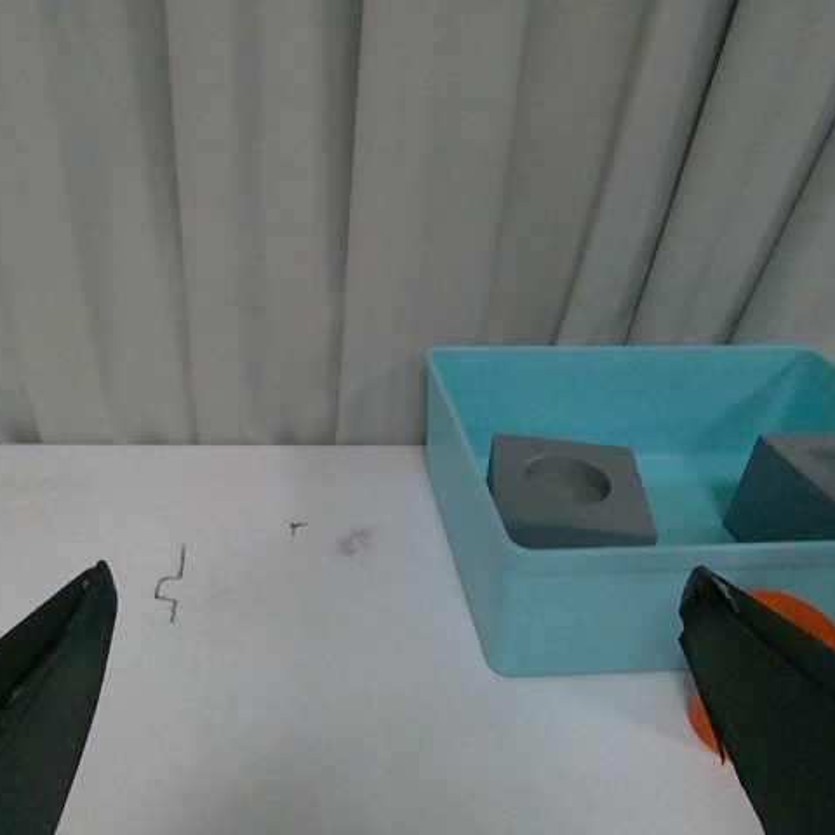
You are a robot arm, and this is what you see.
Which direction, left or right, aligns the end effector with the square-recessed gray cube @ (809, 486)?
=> right
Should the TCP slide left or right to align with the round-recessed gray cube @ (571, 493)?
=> right
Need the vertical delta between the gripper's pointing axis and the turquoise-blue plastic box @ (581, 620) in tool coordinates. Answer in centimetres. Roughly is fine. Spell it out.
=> twenty centimetres down
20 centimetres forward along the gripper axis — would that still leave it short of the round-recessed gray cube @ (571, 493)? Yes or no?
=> yes
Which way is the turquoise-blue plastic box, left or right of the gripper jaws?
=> right
